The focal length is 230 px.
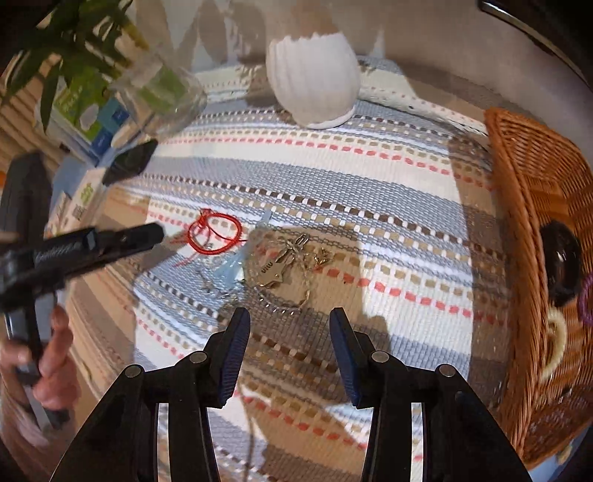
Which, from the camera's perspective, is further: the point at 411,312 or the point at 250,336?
the point at 250,336

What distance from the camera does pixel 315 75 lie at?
152 millimetres

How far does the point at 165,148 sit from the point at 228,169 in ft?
0.55

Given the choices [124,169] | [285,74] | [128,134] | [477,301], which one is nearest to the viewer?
[477,301]

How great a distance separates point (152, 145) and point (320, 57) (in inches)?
12.84

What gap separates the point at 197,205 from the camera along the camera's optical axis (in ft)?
0.78

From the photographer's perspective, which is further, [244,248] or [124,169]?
[124,169]

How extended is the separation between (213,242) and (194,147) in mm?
168

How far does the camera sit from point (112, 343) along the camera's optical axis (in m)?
0.21

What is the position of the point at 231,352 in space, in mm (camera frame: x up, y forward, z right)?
(-41, 85, -25)

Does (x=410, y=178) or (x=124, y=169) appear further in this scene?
(x=124, y=169)

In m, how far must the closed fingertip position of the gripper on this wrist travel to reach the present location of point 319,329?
0.04

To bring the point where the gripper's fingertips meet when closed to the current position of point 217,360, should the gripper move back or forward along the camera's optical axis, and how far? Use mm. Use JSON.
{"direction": "back", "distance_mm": 52}

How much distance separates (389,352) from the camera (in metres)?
0.14

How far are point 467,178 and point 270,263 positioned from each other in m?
0.20

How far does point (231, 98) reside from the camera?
0.977 feet

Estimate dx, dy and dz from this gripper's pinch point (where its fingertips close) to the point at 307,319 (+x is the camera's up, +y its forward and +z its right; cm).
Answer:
(-1.3, 3.9, 1.0)

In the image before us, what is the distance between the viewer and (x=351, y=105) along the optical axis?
0.654 ft

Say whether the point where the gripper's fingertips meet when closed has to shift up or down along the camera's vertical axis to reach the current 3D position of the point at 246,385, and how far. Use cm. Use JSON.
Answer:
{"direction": "down", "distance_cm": 7.1}

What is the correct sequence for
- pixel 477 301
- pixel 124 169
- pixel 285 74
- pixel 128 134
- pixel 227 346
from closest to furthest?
1. pixel 227 346
2. pixel 477 301
3. pixel 285 74
4. pixel 124 169
5. pixel 128 134

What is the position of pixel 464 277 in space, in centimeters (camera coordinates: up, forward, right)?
(-1.9, 14.3, 13.6)

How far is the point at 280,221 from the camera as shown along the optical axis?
20.1 centimetres

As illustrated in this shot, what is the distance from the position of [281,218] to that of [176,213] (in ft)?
0.44

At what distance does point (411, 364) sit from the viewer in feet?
0.45

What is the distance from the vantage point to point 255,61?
25.8 centimetres

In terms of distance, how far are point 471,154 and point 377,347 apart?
0.21 m

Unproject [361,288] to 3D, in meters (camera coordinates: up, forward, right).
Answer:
(-0.027, 0.164, 0.052)
